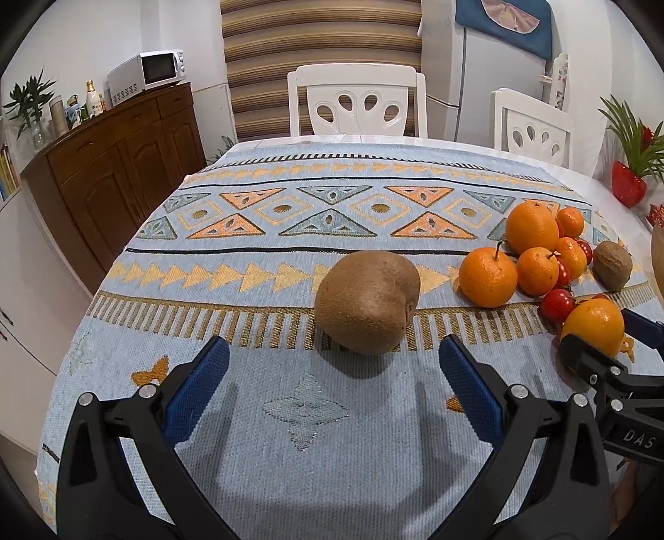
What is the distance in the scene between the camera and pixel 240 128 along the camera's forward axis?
5.266 ft

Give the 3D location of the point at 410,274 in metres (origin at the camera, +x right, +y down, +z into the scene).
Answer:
(0.043, 0.004, 0.137)

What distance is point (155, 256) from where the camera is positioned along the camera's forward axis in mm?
215

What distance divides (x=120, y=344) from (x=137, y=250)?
12.0 centimetres

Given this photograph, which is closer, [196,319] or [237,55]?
[196,319]

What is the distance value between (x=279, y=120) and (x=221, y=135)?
466 millimetres

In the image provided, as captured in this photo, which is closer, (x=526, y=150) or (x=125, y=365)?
(x=125, y=365)

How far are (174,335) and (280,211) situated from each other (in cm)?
16.0

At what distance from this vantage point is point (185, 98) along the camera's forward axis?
118.1 cm

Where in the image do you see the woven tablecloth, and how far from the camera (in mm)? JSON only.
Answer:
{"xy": [257, 416], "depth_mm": 119}

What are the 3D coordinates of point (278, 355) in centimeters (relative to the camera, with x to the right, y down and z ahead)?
(-3.2, 5.4, 14.7)

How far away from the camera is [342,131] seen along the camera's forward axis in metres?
0.613

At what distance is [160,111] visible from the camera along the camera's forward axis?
3.261ft

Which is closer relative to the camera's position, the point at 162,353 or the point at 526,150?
the point at 162,353

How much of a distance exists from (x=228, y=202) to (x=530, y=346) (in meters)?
0.330

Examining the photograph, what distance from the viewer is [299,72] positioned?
52.5 cm

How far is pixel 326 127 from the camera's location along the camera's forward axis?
61.0 cm

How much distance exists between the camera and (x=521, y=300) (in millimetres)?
166
